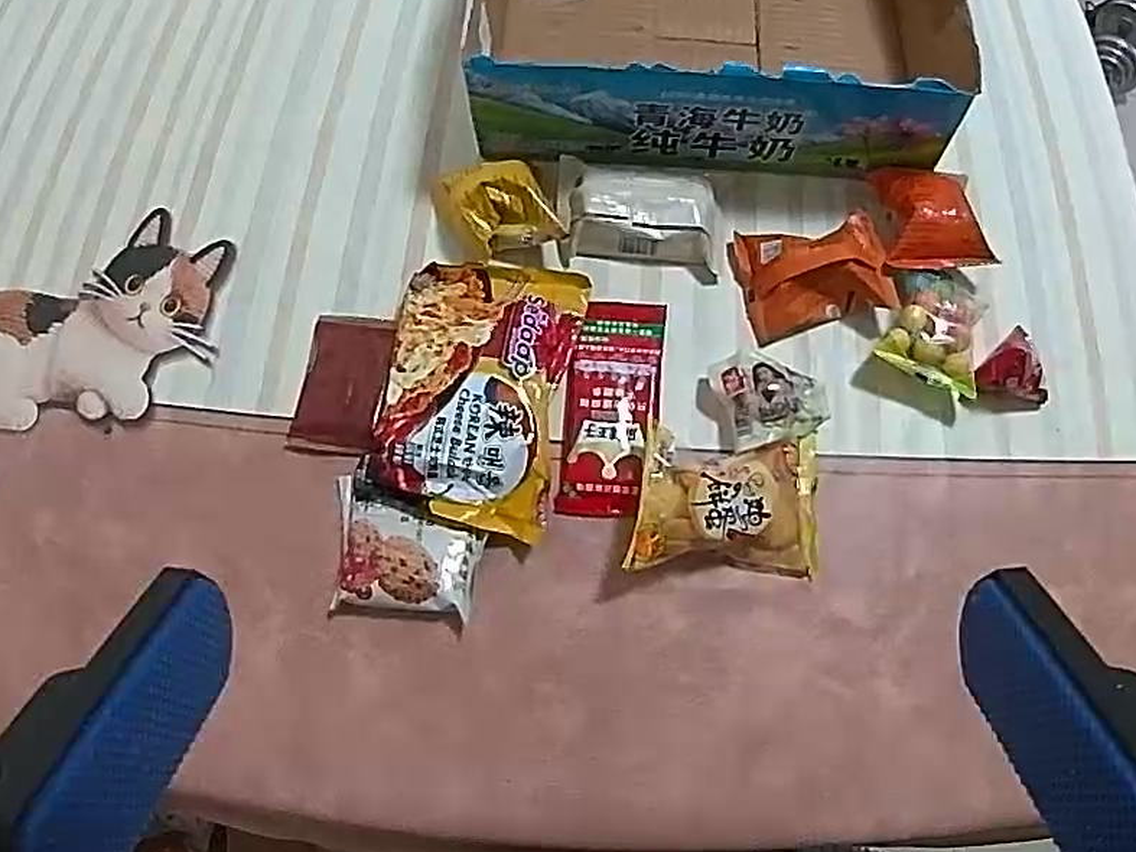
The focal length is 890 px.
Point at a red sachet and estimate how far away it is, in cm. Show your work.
Position in the image: (614, 409)
Endpoints: (599, 518), (622, 302)
Span in pixels = sqrt((622 - 599)**2 + (518 - 302)**2) = 217 px
True span ~ 14.6 cm
Distance = focal length * true span / span in pixels = 890 * 14.6 / 217 = 59.9 cm
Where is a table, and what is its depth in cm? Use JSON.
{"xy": [588, 718], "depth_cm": 48.7}
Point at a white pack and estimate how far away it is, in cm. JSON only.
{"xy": [643, 218], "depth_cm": 59.7}
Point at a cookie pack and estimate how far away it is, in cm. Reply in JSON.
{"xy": [400, 562], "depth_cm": 50.4}
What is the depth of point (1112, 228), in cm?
63.6
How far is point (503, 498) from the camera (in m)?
0.522
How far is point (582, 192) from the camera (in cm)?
60.5
